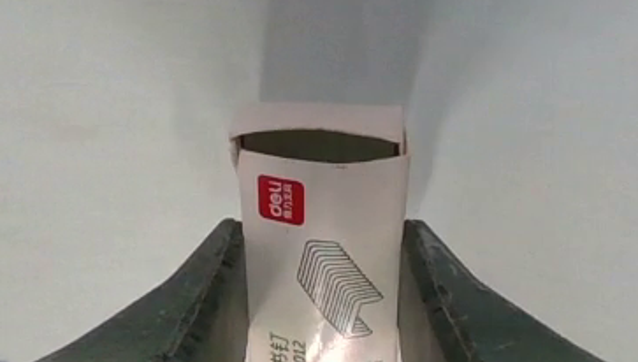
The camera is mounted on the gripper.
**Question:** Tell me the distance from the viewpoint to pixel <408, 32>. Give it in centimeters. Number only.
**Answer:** 15.3

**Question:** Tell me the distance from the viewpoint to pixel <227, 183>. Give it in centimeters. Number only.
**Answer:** 17.0

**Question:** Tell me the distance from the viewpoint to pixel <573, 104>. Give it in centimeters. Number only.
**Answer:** 15.9

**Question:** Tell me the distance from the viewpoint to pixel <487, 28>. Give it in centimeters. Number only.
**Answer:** 15.2

